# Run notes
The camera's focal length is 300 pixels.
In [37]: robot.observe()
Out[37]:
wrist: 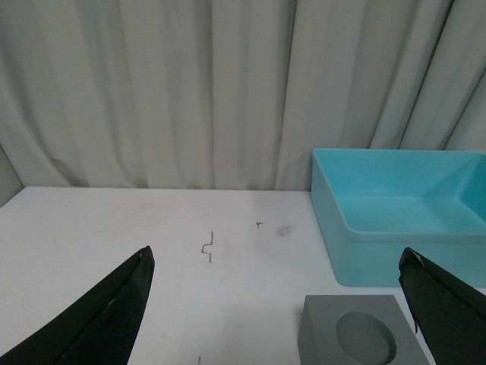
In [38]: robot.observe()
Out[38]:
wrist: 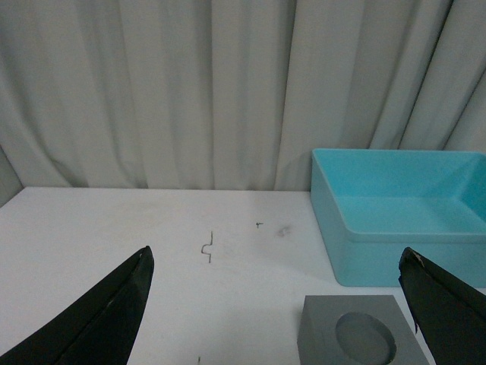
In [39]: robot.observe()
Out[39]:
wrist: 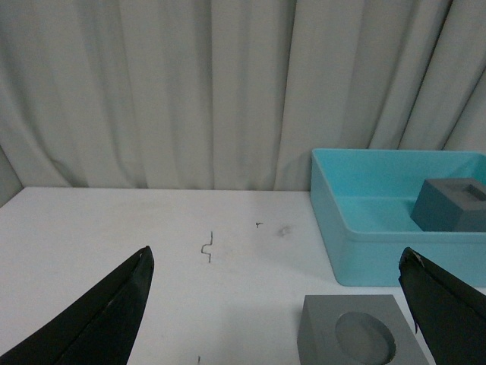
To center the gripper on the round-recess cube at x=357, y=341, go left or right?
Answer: right
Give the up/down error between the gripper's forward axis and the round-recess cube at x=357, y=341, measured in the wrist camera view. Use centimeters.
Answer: down 18.9 centimeters
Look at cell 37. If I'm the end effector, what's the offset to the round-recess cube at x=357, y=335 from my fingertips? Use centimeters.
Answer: right 9.8 centimeters; down 18.8 centimeters; forward 9.5 centimeters
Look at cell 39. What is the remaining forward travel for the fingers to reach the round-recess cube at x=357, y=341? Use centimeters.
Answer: 8.9 centimeters
